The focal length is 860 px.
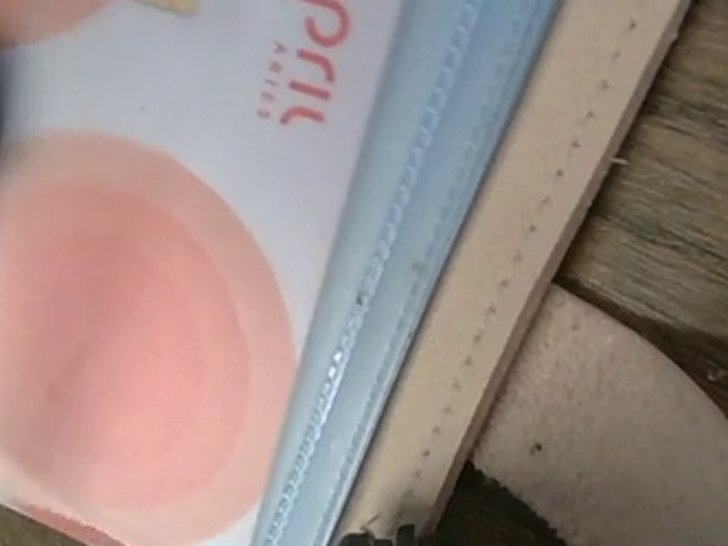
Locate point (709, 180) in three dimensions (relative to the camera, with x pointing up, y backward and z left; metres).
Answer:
(0.008, -0.078, -0.032)

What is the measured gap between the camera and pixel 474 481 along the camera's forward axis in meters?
0.094

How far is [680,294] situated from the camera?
80mm

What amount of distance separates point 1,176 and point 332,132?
0.044m

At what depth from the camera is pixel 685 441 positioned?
0.078 m

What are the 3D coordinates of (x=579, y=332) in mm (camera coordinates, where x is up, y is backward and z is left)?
(-6, -84, -21)

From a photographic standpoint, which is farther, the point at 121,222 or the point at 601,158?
the point at 121,222

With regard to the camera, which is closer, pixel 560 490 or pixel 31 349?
pixel 560 490

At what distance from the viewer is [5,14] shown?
9.8 centimetres

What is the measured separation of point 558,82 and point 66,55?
5.5cm

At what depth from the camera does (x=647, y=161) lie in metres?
0.081

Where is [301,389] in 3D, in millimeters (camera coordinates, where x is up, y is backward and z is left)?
(-13, -95, 7)

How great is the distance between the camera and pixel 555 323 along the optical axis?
0.279 ft

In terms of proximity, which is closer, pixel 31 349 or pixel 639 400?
pixel 639 400

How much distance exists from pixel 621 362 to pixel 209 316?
45mm

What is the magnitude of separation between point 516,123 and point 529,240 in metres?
0.011

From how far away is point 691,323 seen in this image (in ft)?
0.260

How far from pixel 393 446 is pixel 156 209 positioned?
0.038 meters

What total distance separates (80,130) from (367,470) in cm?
5.1

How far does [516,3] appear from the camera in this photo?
0.259ft

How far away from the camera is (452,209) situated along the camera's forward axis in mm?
84
